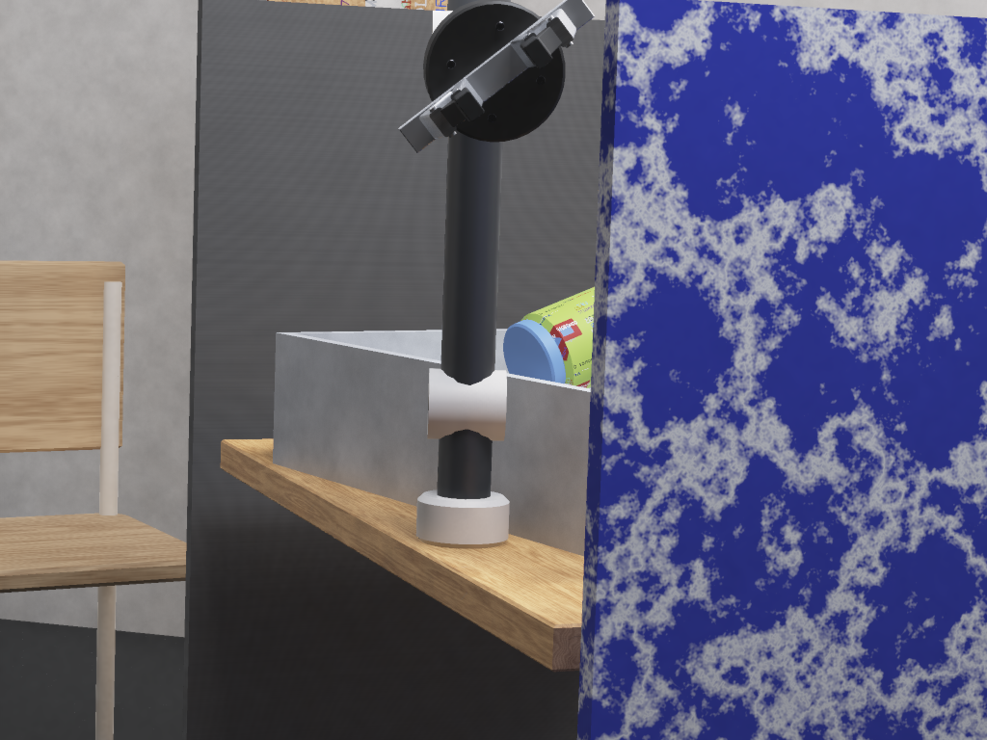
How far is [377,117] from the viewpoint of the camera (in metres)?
2.30

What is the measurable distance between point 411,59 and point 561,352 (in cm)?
48.1

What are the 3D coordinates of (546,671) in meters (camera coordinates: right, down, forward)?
(0.057, 0.327, 2.432)

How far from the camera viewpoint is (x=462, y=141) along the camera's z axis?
1.63 metres

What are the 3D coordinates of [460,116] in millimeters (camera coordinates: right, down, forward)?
(-18, -135, 1191)

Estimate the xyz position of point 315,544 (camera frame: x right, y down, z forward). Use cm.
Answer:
(-18.5, 18.2, 232.5)

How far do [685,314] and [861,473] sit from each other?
0.15 metres

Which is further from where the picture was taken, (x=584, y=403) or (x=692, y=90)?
(x=584, y=403)

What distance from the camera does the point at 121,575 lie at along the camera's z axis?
3056 mm

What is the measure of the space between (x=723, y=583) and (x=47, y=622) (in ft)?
12.03

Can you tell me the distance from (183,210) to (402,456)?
2.87 meters

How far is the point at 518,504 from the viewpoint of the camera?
169.7 cm

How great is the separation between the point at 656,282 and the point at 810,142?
0.415 feet

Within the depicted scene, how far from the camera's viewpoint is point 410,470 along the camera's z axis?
183.3cm

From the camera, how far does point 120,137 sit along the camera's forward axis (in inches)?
183.31

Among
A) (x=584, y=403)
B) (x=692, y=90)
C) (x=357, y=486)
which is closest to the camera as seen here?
(x=692, y=90)

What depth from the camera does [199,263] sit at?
88.66 inches

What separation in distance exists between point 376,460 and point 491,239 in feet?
1.03

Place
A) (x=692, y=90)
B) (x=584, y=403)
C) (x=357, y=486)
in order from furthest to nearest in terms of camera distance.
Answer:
(x=357, y=486)
(x=584, y=403)
(x=692, y=90)

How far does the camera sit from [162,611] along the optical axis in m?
4.72

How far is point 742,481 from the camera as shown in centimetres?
132.1

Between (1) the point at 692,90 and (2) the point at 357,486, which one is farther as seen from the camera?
(2) the point at 357,486
